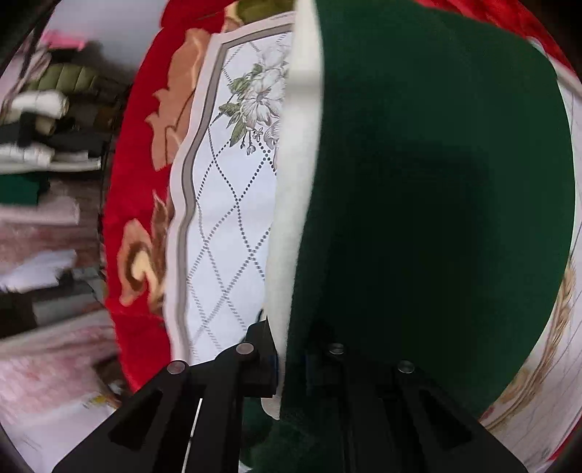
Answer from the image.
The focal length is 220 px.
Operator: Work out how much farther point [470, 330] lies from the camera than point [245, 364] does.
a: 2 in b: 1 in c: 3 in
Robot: a
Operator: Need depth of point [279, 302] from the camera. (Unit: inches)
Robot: 3 in
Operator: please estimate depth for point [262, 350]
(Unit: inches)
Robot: 3 in
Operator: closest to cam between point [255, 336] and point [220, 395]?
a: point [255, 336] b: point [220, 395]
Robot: b
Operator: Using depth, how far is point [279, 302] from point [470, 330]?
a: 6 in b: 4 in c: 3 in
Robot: a
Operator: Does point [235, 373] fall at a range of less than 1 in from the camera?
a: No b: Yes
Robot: a
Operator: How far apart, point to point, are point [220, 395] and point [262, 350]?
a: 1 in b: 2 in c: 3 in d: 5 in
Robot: a
